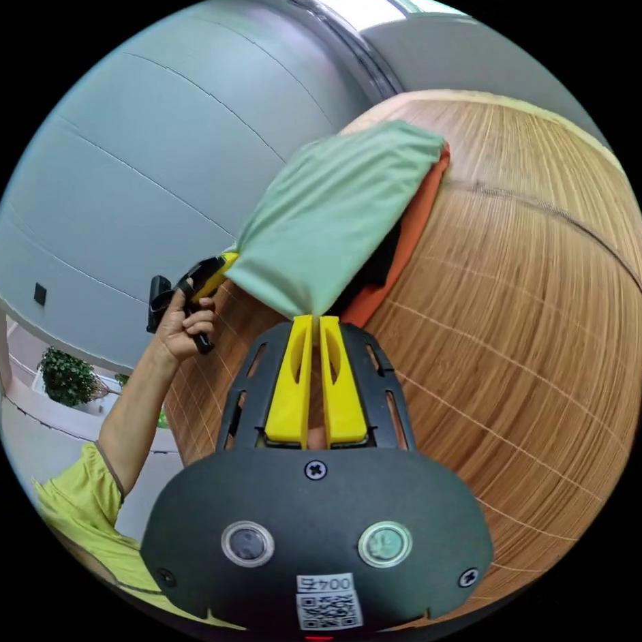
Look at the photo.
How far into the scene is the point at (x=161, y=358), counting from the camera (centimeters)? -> I'd say 20.0 centimeters.
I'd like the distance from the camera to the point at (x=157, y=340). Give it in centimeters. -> 20.3 centimeters.
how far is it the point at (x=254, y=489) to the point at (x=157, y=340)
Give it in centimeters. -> I'd say 26.4 centimeters.
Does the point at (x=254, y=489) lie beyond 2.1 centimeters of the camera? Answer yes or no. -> Yes
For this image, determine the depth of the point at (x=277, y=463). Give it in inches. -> Close to 1.7 inches.
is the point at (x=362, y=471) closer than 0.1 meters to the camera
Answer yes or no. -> Yes
